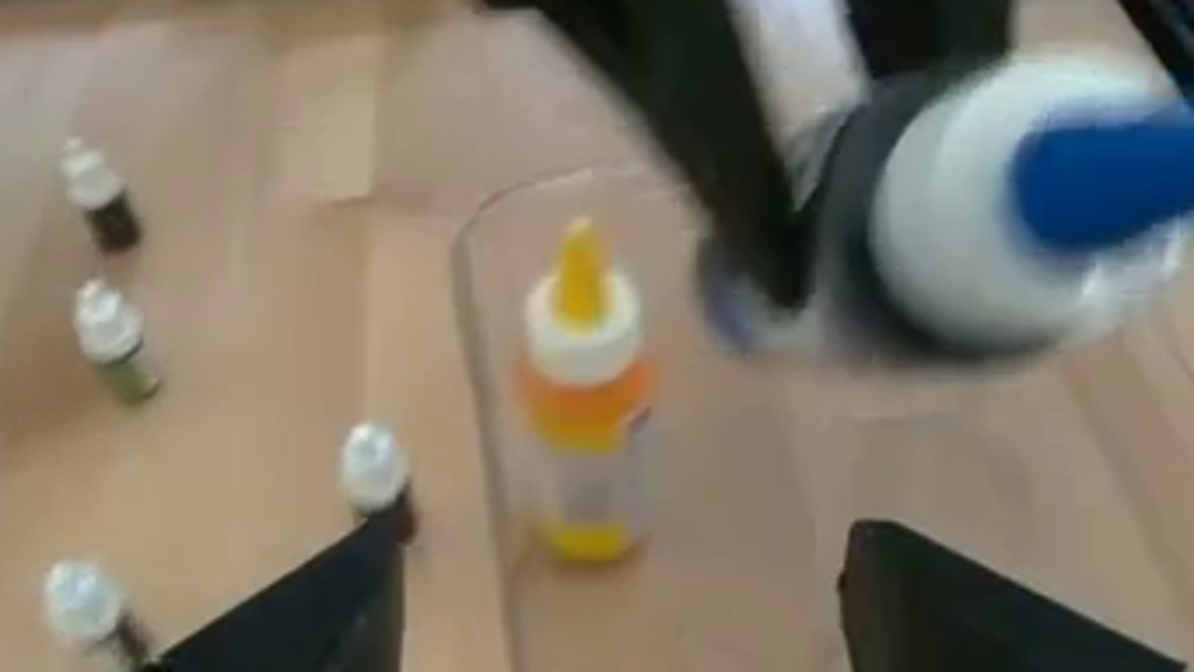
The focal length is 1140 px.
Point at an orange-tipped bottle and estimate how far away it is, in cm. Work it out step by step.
Location: (586, 369)
Edges: (523, 392), (653, 392)
Span in the image = 653 - 523 = 130 px
Actual span ≈ 3.3 cm
Distance = focal length × actual span / span in the image = 1140 × 3.3 / 130 = 28.9 cm
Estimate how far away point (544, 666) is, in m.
0.323
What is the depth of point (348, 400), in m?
0.394
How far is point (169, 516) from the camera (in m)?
0.370
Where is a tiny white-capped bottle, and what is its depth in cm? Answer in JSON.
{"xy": [110, 323], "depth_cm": 37.8}
